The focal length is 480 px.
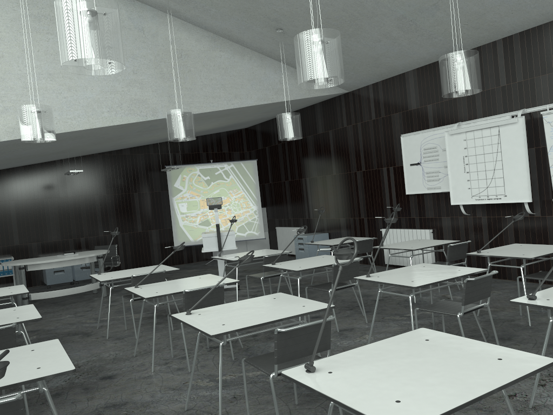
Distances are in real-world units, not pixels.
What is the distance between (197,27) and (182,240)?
4739 mm

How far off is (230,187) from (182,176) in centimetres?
109

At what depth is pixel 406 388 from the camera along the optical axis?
1.80 meters

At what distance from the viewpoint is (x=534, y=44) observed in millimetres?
6031

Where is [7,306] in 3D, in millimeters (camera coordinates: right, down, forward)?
(-4361, 1600, 7773)

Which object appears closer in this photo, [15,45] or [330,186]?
[15,45]

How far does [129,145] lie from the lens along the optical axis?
33.1 feet

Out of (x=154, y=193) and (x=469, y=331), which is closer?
(x=469, y=331)

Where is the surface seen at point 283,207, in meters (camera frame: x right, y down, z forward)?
(0.17, 0.01, 11.21)

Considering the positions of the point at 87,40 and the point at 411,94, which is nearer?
the point at 87,40

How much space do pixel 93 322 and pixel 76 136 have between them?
2707mm

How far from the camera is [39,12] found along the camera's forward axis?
6.26 m

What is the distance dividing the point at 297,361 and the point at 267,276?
3166mm

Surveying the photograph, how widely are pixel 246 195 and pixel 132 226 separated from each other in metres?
2.64

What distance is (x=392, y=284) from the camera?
12.3ft

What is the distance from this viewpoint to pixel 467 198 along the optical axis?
6.75m

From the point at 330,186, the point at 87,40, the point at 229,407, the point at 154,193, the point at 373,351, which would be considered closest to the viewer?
the point at 373,351

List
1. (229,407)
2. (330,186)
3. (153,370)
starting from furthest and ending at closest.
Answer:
(330,186), (153,370), (229,407)

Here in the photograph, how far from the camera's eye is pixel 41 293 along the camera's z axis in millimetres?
7223

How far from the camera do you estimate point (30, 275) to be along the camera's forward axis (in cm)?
963

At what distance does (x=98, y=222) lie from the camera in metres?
10.3

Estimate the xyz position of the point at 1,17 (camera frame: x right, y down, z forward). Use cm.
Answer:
(-346, -239, 602)

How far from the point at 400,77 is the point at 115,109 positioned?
4539 millimetres
